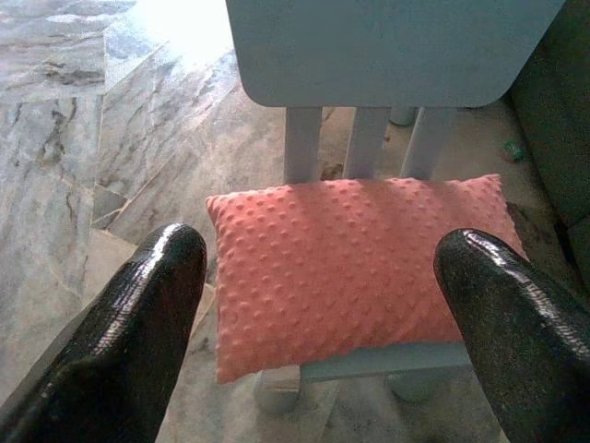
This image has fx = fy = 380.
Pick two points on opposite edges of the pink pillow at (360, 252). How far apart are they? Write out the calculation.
Actual size ≈ 22.0 cm
Edges: (350, 180), (374, 346)
Size in the image = √((374 - 350)² + (346 - 180)²) = 168 px
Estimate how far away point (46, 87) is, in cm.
105.4
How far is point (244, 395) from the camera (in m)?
0.723
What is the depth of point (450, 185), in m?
0.539
